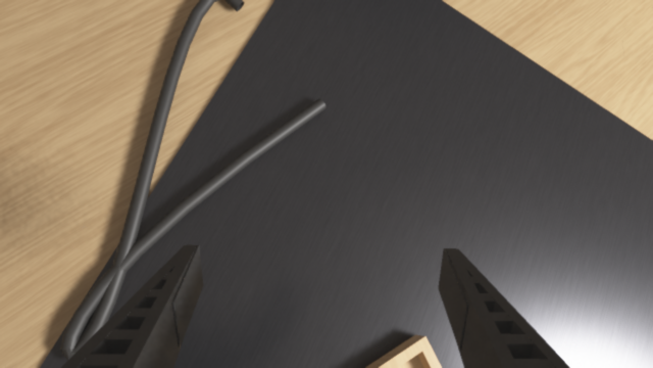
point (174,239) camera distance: 24 centimetres
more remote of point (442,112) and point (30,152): point (442,112)
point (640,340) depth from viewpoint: 31 centimetres
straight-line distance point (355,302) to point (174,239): 10 centimetres
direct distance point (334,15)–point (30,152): 18 centimetres
